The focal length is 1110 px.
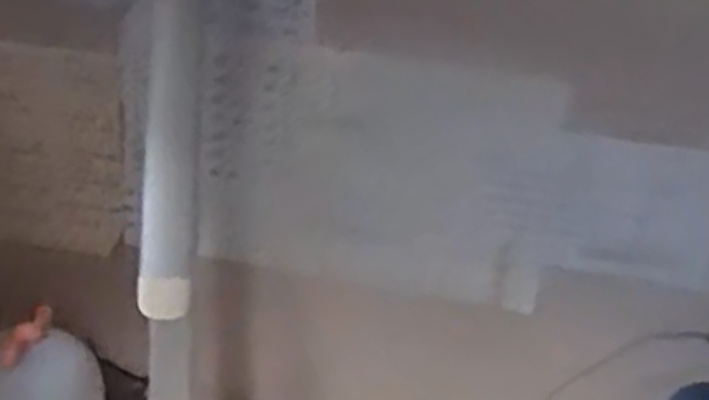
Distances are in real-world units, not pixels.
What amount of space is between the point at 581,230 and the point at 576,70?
122 millimetres

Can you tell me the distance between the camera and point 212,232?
0.926 m

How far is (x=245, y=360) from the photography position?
968 millimetres

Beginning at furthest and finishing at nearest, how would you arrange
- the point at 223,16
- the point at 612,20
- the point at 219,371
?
the point at 219,371, the point at 223,16, the point at 612,20

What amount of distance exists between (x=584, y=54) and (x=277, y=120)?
0.244 metres

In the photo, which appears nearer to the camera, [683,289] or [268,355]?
[683,289]

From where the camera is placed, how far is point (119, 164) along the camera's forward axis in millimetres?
897

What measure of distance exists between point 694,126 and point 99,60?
447mm

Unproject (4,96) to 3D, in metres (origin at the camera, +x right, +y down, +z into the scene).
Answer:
(-0.274, -0.081, 0.891)

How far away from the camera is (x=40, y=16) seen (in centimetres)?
81.7

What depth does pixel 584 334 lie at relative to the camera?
0.837 m

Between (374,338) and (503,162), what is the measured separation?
0.194m

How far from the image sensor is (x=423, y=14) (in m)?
0.791

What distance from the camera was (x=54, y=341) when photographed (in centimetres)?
87.2

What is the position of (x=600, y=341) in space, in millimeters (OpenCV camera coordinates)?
(186, 107, 829)

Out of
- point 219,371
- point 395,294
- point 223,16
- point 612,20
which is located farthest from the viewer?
point 219,371

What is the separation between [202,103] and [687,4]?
0.364 metres

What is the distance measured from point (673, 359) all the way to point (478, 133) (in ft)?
0.724

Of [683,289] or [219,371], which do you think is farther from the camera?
[219,371]

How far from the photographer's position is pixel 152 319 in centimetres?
79.5

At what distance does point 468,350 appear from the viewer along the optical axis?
88.4 cm

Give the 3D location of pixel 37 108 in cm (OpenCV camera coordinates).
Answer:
(-25.3, -7.2, 90.5)

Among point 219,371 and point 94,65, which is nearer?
point 94,65
